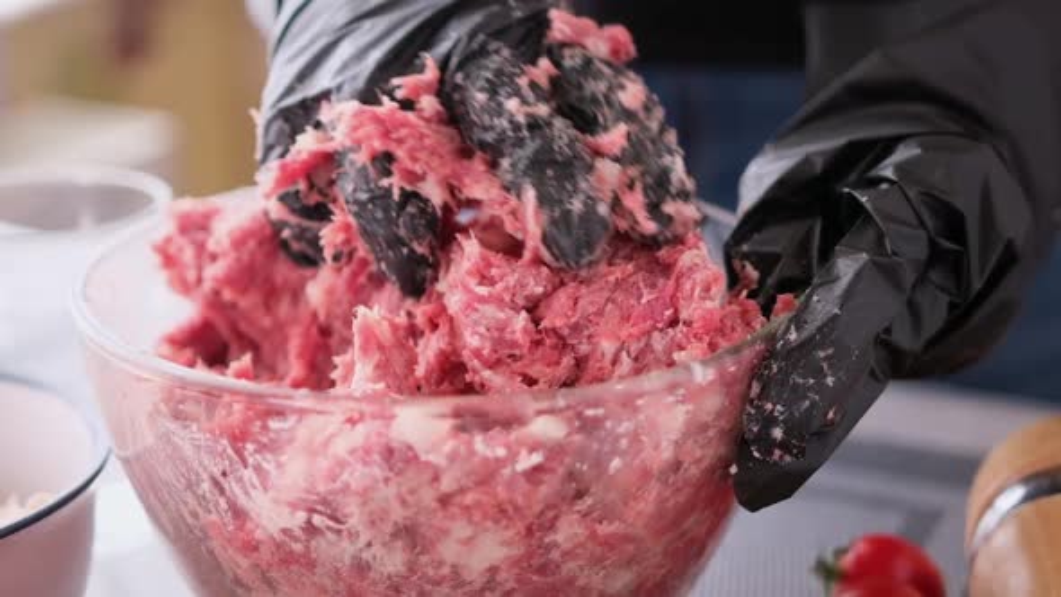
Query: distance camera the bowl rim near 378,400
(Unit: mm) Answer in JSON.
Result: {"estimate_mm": 598}
